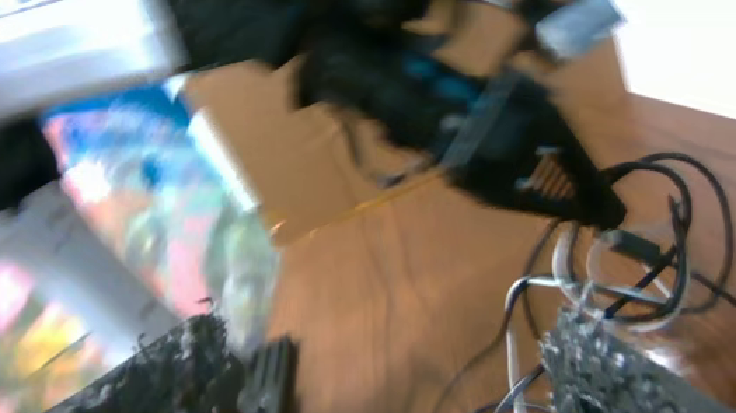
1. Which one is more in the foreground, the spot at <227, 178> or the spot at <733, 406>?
The spot at <733, 406>
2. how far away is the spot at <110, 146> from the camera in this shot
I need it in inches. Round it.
36 inches
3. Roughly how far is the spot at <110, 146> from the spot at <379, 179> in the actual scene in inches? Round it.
22 inches
